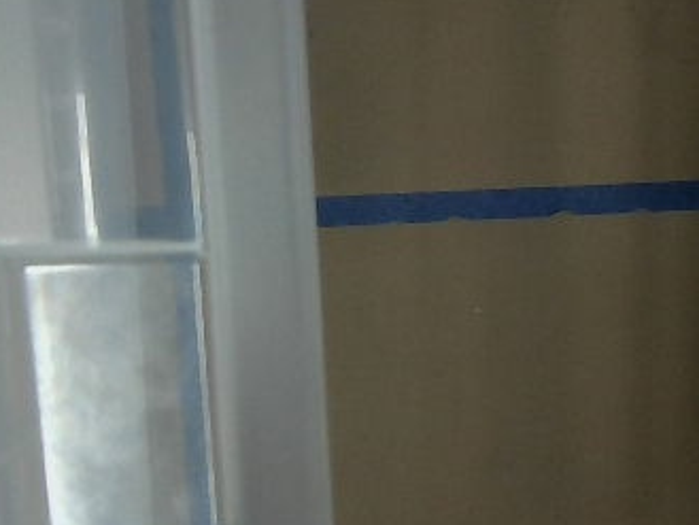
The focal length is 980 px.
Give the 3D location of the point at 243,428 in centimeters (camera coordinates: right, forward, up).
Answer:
(-2.4, 23.0, -3.7)

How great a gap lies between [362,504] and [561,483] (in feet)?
0.227

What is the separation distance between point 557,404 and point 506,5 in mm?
135

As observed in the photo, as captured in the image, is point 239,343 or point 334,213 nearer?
point 239,343

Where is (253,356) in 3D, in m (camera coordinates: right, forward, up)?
(-0.024, 0.255, -0.023)

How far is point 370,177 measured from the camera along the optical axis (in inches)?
12.57

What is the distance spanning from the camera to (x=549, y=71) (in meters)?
0.307

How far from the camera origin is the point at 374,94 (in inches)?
12.30

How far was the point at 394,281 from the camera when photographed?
1.072 ft

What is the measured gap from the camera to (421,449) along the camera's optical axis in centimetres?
34.0

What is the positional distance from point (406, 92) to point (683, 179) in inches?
3.74

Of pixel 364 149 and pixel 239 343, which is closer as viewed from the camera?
pixel 239 343

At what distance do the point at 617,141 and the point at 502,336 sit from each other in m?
0.076

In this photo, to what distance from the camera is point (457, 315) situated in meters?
0.328

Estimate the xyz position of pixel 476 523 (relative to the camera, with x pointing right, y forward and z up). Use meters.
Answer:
(0.044, 0.345, -0.090)

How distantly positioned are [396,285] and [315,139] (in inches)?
2.17

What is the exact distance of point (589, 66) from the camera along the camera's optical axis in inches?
12.02

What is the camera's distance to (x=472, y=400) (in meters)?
0.335

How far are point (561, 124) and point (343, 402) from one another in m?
0.119

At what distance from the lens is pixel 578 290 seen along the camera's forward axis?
1.060 ft
